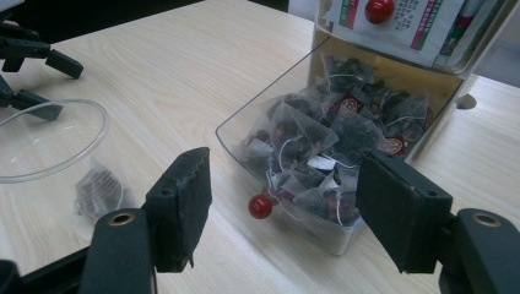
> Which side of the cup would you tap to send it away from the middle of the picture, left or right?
Right.
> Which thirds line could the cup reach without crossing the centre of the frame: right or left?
Left.
